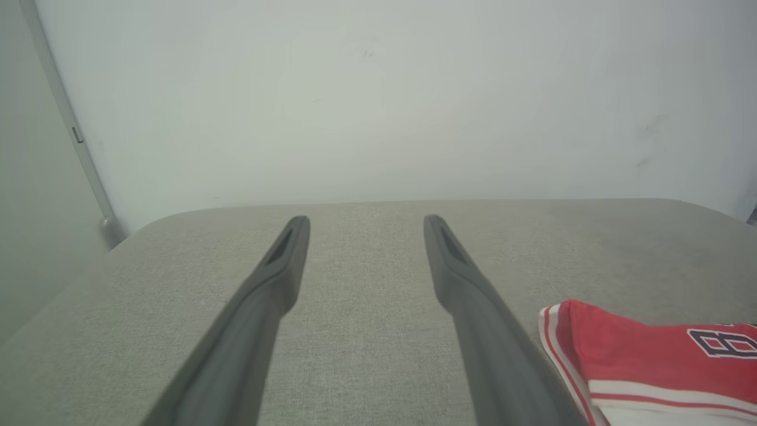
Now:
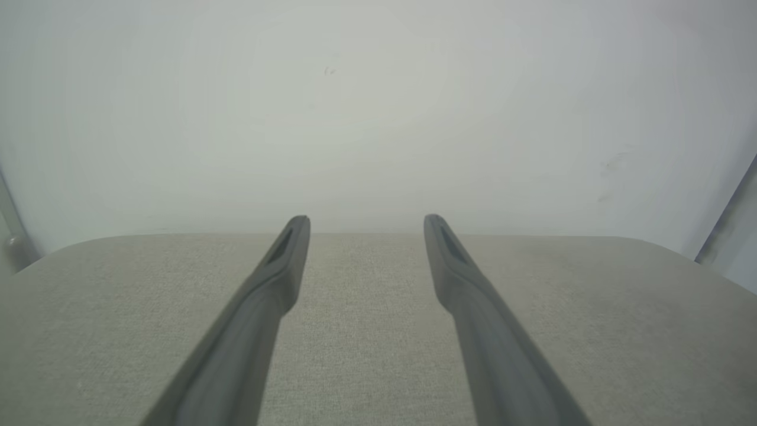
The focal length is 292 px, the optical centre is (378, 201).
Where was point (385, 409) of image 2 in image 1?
[437, 317]
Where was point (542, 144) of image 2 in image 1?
[575, 111]
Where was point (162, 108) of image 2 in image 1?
[225, 100]
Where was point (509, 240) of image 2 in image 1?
[542, 201]
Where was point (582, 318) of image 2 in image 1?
[610, 258]
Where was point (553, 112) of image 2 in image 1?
[585, 78]
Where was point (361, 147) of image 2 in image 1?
[398, 124]
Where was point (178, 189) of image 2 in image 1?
[240, 171]
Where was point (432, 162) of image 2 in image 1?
[465, 134]
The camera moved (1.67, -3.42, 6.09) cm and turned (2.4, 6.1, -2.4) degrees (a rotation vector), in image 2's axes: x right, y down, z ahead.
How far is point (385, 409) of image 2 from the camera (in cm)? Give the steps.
Match in image 1: (437, 317)
Lens distortion: small
Corrected for the turn = (437, 317) rotated by (-2.4, -6.1, 2.4) degrees = (401, 331)
Parallax in y = 331 − 409 = -78 px
Pixels from centre = 331 − 201 = 130 px
Depth = (focal length × move down − pixels from centre × move ahead) / parallax = (292 × (-3.42) − 130 × 6.09) / (-78) = (-998.64 − 791.7) / (-78) = -1790.34 / (-78) = 23.0 cm
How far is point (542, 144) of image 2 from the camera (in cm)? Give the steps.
Match in image 1: (575, 111)
Lens distortion: small
Corrected for the turn = (575, 111) rotated by (-2.4, -6.1, 2.4) degrees = (534, 136)
Parallax in x = 534 − 542 = -8 px, too small to triangulate
Estimated depth ≈ 68.5 cm
